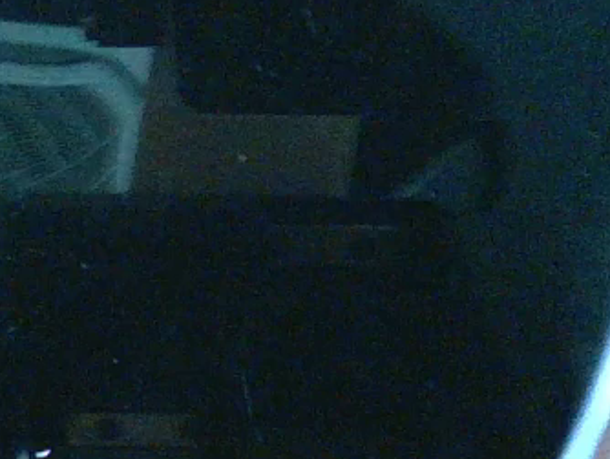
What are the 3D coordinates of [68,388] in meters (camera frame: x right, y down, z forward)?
(-0.029, 0.019, 0.084)

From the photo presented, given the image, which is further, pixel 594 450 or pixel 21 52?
pixel 594 450

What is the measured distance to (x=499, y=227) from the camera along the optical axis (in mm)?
85

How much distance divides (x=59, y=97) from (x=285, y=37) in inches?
0.99

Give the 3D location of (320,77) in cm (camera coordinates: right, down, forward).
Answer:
(0.1, -1.6, 7.8)

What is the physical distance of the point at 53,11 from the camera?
74mm

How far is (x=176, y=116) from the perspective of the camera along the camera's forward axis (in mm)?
78

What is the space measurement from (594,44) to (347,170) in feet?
0.10

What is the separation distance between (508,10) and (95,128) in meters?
0.05

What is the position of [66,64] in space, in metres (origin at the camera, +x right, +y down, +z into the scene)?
(-0.026, -0.018, 0.075)

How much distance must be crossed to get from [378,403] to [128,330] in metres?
0.03

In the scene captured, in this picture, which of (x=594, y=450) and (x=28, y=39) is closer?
(x=28, y=39)

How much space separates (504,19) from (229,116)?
0.101 ft

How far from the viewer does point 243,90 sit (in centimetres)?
7.8

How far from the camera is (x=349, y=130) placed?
0.263 ft

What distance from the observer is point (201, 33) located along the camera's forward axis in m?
0.08

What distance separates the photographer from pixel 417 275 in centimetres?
8.5

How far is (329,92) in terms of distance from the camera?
0.258 ft

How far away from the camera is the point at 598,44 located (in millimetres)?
81
